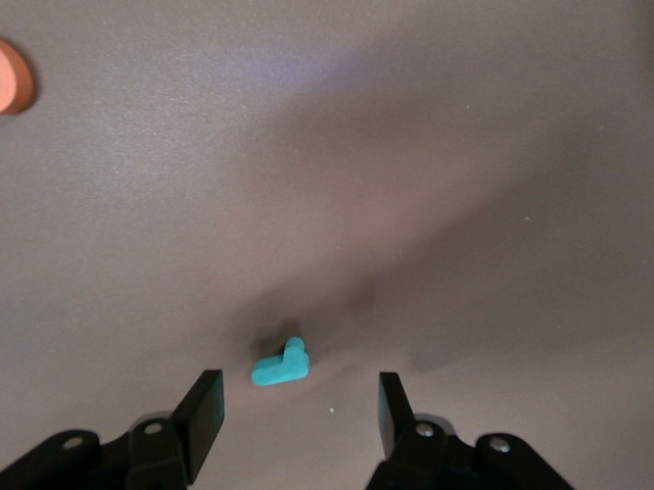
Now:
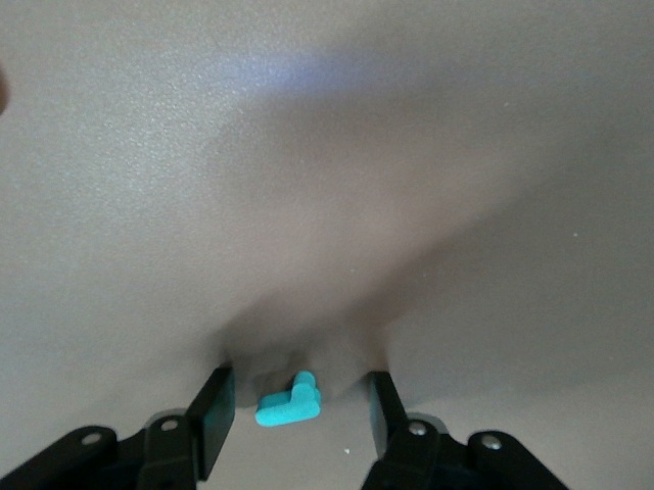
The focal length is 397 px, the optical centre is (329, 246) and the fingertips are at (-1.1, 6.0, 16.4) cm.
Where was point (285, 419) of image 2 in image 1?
[277, 378]
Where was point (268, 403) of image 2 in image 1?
[262, 365]
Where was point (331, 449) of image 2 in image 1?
[318, 408]
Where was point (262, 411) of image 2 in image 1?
[257, 372]
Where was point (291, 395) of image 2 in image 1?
[283, 358]
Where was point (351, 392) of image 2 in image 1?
[336, 356]
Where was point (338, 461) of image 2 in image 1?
[324, 419]
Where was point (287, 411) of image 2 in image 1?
[279, 372]
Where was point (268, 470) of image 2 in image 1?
[261, 427]
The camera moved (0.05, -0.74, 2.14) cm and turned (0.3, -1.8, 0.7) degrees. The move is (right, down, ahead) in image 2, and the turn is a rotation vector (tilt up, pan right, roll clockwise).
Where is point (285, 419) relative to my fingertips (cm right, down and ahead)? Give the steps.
Same point in image 1: (277, 378)
Lens distortion: small
Without the rotation = (277, 378) rotated by (-0.3, 1.8, -0.7) degrees = (291, 380)
Shift in y = 380 − 419 = -39 px
Pixels from centre = 380 − 246 = 134 px
Depth = (focal length × move down − pixels from centre × move ahead) / shift = (397 × (-0.74) − 134 × 2.14) / (-39) = (-293.78 − 286.76) / (-39) = -580.54 / (-39) = 14.9 cm
Right of the camera = (x − centre x) × depth / focal length = (285 − 329) × 14.9 / 397 = -1.7 cm
Down from the camera = (y − centre y) × depth / focal length = (419 − 246) × 14.9 / 397 = 6.5 cm
From the fingertips = (right, down, depth) − fingertips = (-1.7, 6.5, 14.9) − (-1.1, 6.0, 16.4) = (-0.6, 0.5, -1.5) cm
Between the fingers? yes
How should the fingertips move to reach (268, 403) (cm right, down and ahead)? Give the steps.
Same point in image 1: (262, 365)
Lens distortion: small
Without the rotation = (262, 365) rotated by (-0.3, 1.8, -0.7) degrees = (276, 367)
Shift in y = 367 − 403 = -36 px
Pixels from centre = 367 − 246 = 121 px
Depth = (focal length × move down − pixels from centre × move ahead) / shift = (397 × (-0.74) − 121 × 2.14) / (-36) = (-293.78 − 258.94) / (-36) = -552.72 / (-36) = 15.4 cm
Right of the camera = (x − centre x) × depth / focal length = (268 − 329) × 15.4 / 397 = -2.4 cm
Down from the camera = (y − centre y) × depth / focal length = (403 − 246) × 15.4 / 397 = 6.1 cm
From the fingertips = (right, down, depth) − fingertips = (-2.4, 6.1, 15.4) − (-1.1, 6.0, 16.4) = (-1.3, 0.1, -1.0) cm
Between the fingers? yes
